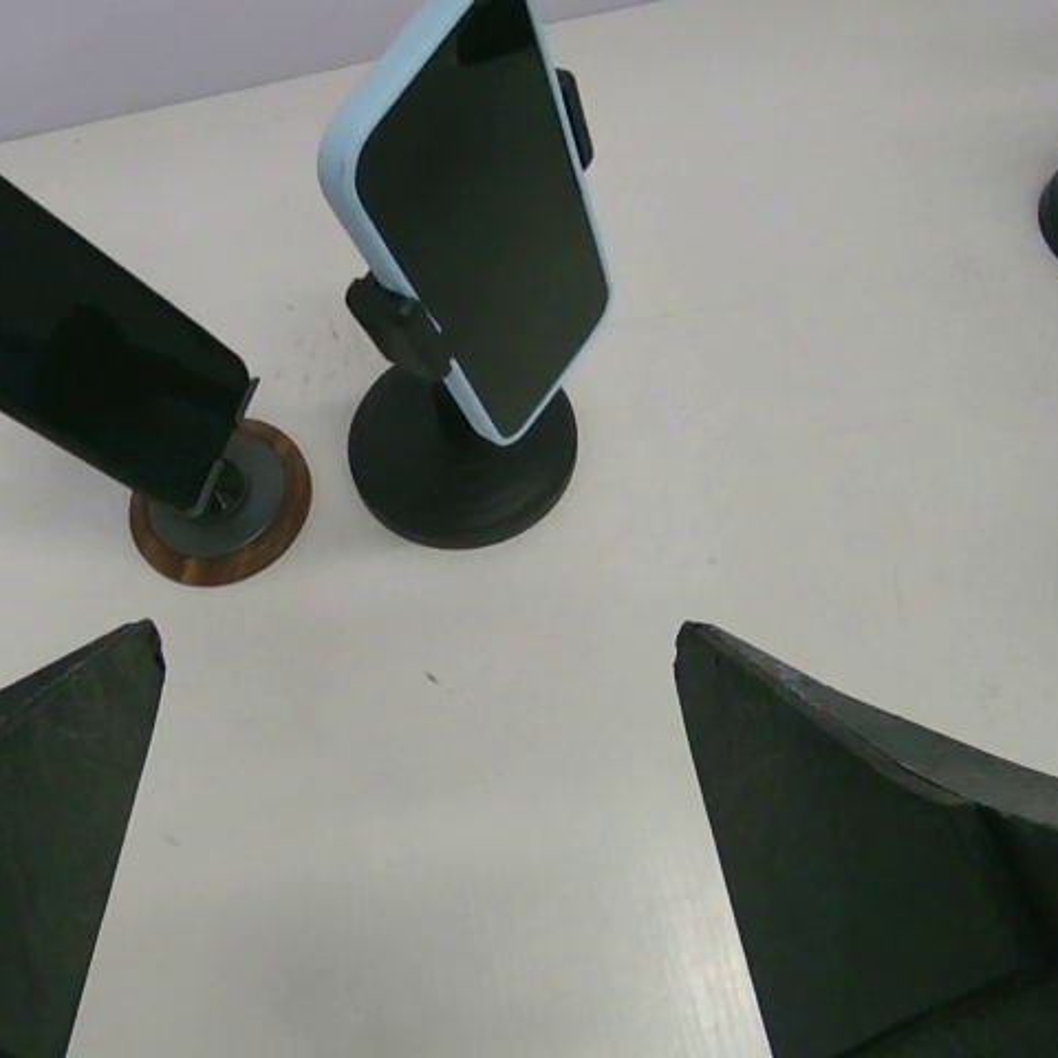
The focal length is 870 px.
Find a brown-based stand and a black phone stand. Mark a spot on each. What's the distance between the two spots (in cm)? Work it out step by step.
Brown-based stand: pixel (212, 549), depth ≈ 41.5 cm
Black phone stand: pixel (452, 490), depth ≈ 40.3 cm
Difference in the image plane ≈ 11.8 cm
Depth difference = 41.5 − 40.3 = 1.2 cm
Distance = √(difference in the image plane² + depth difference²) = √(11.8² + 1.2²) = 11.9 cm
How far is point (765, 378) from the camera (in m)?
0.42
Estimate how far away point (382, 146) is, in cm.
20.2
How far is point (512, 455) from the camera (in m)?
0.41
